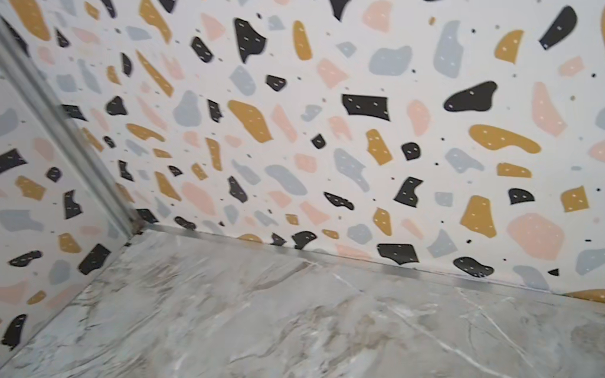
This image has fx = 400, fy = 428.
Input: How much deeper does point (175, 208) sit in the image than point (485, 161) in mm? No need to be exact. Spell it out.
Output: Three hundred forty-three millimetres.
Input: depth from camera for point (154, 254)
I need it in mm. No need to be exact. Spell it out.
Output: Six hundred ninety-two millimetres.
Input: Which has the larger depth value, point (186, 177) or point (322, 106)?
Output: Point (186, 177).
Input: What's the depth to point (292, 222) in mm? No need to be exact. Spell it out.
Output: Five hundred eighty-eight millimetres.
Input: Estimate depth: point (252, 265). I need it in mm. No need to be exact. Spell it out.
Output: Five hundred ninety-two millimetres.
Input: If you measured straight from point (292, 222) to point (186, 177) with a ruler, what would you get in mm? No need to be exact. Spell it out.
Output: One hundred eighty-two millimetres.
